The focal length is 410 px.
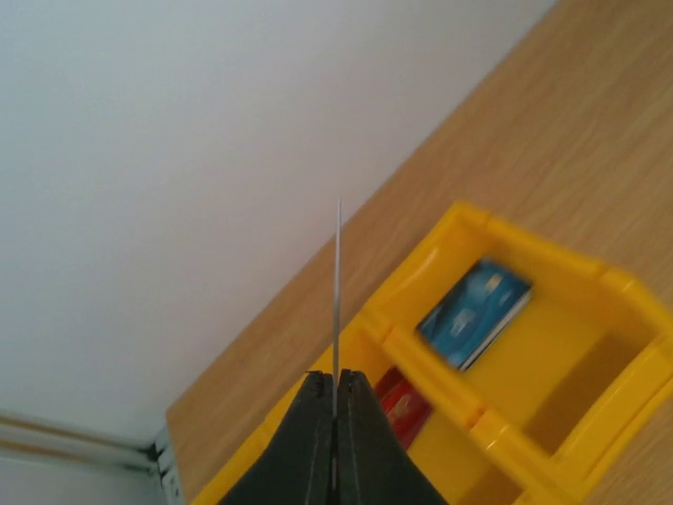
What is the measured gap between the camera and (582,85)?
42.8cm

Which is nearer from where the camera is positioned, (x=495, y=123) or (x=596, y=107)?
(x=596, y=107)

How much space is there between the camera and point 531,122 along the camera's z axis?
1.442 feet

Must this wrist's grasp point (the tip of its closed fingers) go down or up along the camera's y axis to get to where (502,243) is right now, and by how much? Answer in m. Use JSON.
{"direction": "up", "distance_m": 0.038}

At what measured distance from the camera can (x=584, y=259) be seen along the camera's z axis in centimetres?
25.9

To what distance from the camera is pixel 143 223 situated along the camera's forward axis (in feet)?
1.33

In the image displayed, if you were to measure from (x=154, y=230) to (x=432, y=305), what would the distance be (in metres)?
0.28

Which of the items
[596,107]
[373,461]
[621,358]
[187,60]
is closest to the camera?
[373,461]

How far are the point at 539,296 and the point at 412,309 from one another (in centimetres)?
10.4

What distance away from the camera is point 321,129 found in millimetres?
449

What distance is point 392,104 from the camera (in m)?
0.48

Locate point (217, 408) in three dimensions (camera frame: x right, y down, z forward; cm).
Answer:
(-13.6, 18.7, 48.2)

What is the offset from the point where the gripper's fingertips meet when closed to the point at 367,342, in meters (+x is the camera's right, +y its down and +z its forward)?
(0.028, 0.043, 0.245)

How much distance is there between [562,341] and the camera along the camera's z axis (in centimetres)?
31.1

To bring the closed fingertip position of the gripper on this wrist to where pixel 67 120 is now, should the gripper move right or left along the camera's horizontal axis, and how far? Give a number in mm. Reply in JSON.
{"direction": "left", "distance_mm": 218}

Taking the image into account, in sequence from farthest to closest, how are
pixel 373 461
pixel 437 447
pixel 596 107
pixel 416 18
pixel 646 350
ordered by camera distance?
pixel 416 18 → pixel 596 107 → pixel 437 447 → pixel 646 350 → pixel 373 461

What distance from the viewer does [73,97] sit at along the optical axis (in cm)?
32.9

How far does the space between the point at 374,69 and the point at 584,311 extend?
314 millimetres

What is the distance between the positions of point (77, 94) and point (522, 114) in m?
0.43

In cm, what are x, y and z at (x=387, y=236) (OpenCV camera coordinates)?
(6.2, -1.5, 47.2)

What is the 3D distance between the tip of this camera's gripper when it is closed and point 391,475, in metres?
0.04

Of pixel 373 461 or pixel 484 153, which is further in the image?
pixel 484 153

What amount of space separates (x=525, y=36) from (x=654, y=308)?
1.373 ft

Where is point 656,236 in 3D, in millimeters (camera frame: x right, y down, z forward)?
(248, -10, 313)

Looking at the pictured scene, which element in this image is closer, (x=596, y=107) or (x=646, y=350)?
(x=646, y=350)

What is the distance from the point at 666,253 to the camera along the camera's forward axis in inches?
11.96

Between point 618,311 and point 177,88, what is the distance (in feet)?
1.25
